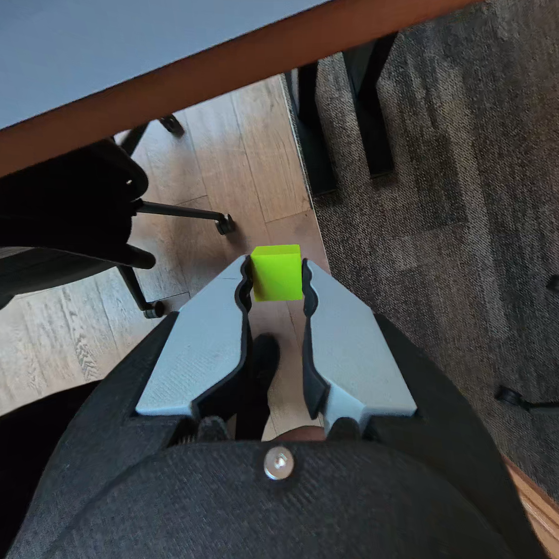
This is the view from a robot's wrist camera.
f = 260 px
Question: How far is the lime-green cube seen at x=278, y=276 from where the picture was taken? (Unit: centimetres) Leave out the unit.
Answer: 13.7

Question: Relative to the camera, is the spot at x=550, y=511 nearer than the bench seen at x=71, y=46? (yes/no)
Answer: No.

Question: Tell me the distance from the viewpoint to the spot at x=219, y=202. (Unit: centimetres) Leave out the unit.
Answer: 88.7

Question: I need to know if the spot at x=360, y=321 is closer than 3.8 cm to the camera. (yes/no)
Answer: No.

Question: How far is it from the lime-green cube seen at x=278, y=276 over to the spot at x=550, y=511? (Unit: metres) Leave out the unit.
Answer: 0.303

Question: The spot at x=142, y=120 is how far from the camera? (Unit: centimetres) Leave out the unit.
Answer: 15.6

